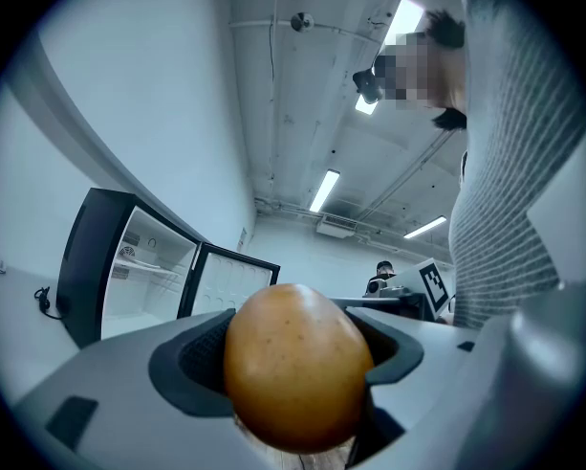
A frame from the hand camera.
Camera-to-pixel (271, 259) range?
a) 3.8 m b) 7.8 m c) 11.2 m d) 5.4 m
Answer: a
As seen in the photo, which lies farther from the camera: the orange fruit at (294, 357) or pixel (290, 176)?
a) the orange fruit at (294, 357) b) pixel (290, 176)
Answer: b
Could you check if pixel (422, 215) is closer to the camera than 6 m?
a) Yes b) No
Answer: a
Is pixel (186, 193) set back farther from the camera than pixel (412, 253)?
a) Yes b) No
Answer: b
